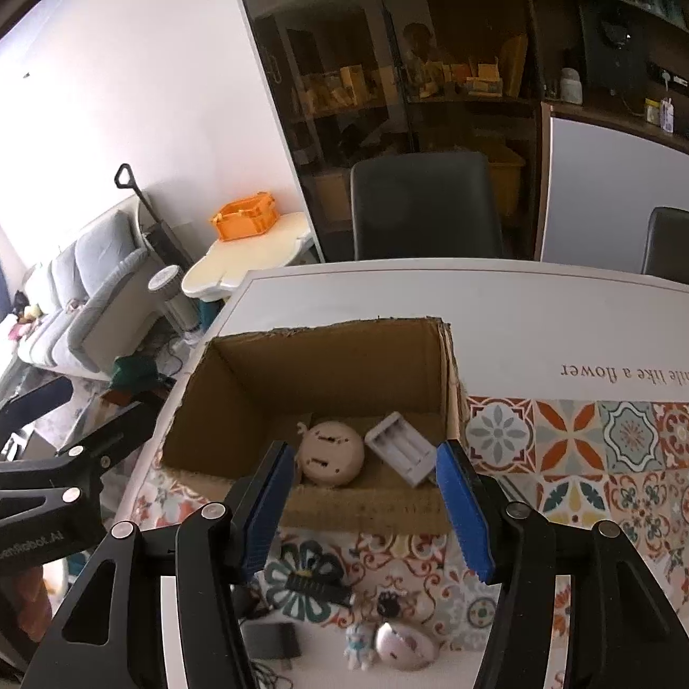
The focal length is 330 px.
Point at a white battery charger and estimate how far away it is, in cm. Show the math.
Location: (405, 448)
Endpoints: (377, 424), (430, 474)
Apparent span = √((430 - 377)² + (474 - 424)²) = 73 px
Actual span ≈ 7.9 cm
Distance = focal length · actual span / apparent span = 330 · 7.9 / 73 = 35.7 cm
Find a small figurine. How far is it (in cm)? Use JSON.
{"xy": [360, 644], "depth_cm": 21.5}
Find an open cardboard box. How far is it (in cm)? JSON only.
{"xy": [360, 509], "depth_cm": 21.3}
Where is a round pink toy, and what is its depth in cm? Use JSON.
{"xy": [331, 452], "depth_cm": 33.0}
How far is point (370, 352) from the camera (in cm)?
30.4
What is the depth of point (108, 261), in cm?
158.2
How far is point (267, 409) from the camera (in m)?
0.402
